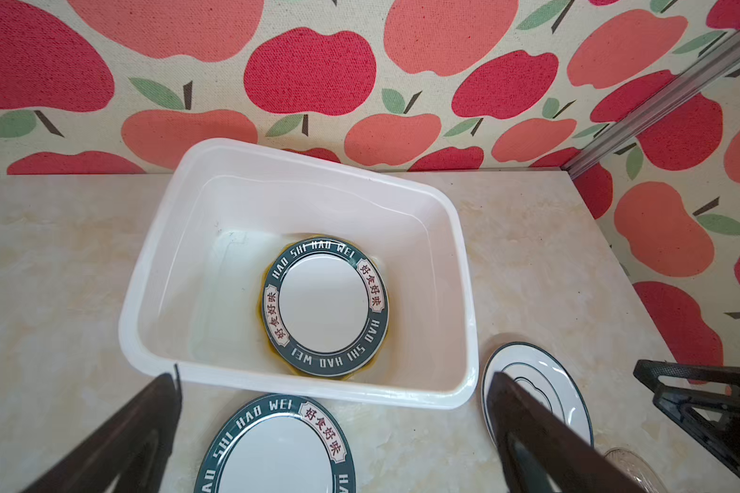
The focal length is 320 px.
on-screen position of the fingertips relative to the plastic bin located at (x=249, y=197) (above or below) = Below
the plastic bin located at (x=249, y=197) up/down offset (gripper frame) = Down: 0.095 m
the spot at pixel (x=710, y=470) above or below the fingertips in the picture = Below
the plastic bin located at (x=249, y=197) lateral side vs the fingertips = Left
